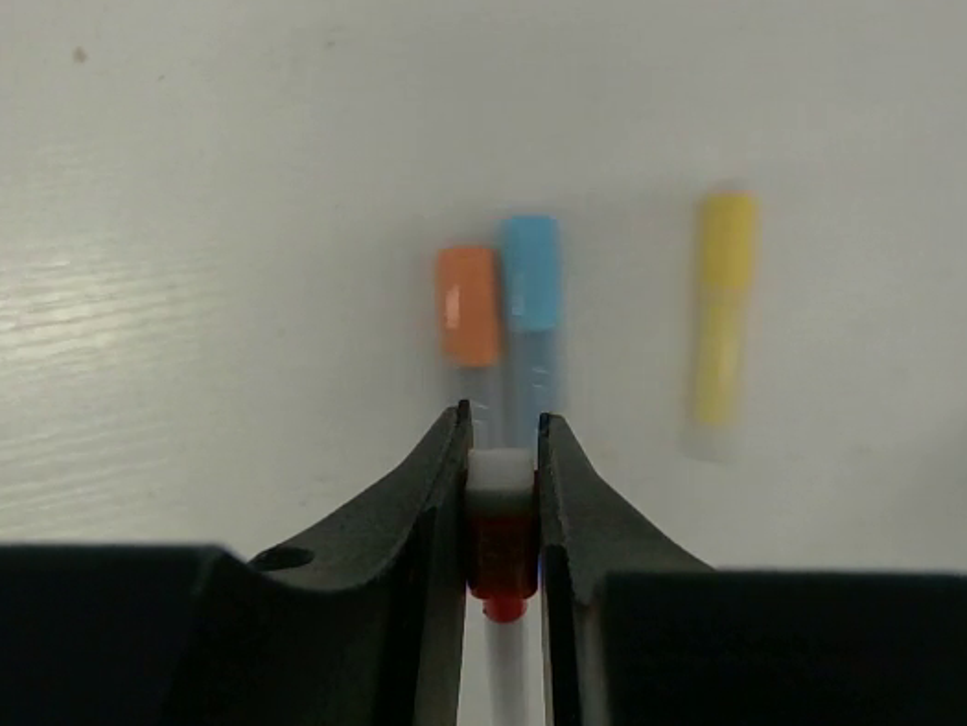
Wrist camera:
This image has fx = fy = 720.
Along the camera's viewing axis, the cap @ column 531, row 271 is 0.302 meters out.
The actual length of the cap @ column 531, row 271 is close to 0.048 meters.
